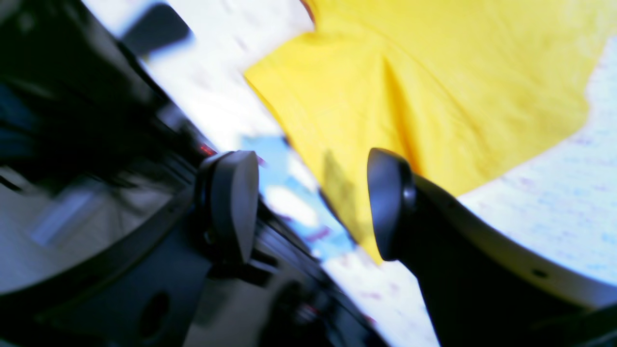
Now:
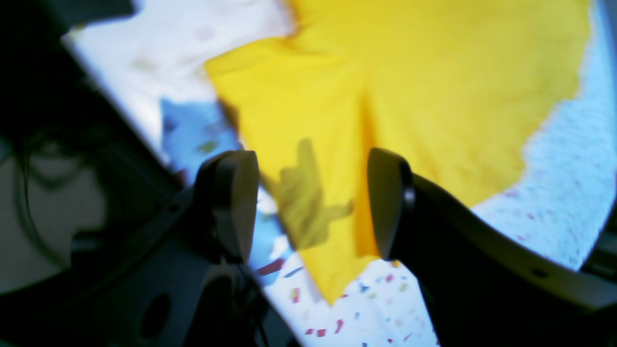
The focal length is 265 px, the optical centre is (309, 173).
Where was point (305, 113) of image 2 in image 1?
[335, 91]
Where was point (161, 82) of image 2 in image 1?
[214, 88]
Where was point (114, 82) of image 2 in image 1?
[180, 94]
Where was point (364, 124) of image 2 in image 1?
[394, 91]
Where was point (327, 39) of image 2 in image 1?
[344, 22]
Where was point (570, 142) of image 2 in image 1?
out of view
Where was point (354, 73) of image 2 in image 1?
[375, 46]
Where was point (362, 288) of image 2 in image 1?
hidden
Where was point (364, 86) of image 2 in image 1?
[387, 56]
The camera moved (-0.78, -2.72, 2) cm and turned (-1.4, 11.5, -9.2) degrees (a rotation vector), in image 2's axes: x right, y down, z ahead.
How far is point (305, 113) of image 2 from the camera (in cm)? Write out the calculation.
Match in image 1: (335, 91)
Lens distortion: small
With the camera's turn undone = (335, 91) rotated by (1.4, -11.5, 9.2) degrees = (295, 85)
Shift in y = 85 - 113 = -28 px
Pixels from centre = 85 - 173 = -88 px
Depth = (focal length * move down - pixels from centre * move ahead) / shift = (265 * (-2.72) - (-88) * 2) / (-28) = (-720.8 - (-176)) / (-28) = -544.8 / (-28) = 19.5 cm
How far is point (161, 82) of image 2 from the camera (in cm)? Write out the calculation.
Match in image 1: (214, 88)
Lens distortion: small
With the camera's turn undone = (214, 88) rotated by (1.4, -11.5, 9.2) degrees = (165, 52)
Shift in y = 52 - 82 = -30 px
Pixels from centre = 52 - 173 = -121 px
Depth = (focal length * move down - pixels from centre * move ahead) / shift = (265 * (-2.72) - (-121) * 2) / (-30) = (-720.8 - (-242)) / (-30) = -478.8 / (-30) = 16.0 cm
